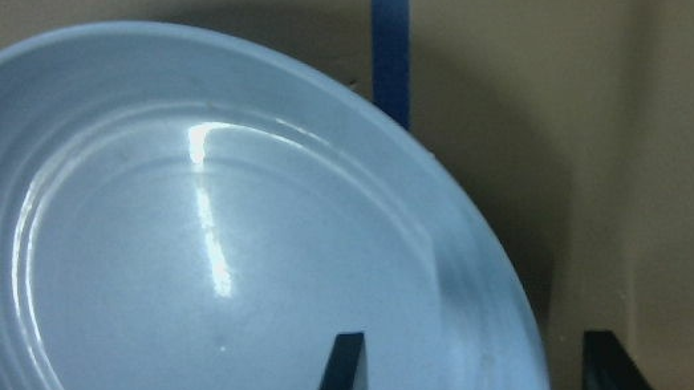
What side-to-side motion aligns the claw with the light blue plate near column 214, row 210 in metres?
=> Around 0.073 m to the left.
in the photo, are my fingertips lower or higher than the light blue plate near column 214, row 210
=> The fingertips are lower in the photo.
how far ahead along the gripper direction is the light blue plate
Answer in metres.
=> About 0.021 m along the axis.
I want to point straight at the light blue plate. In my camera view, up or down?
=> Up.
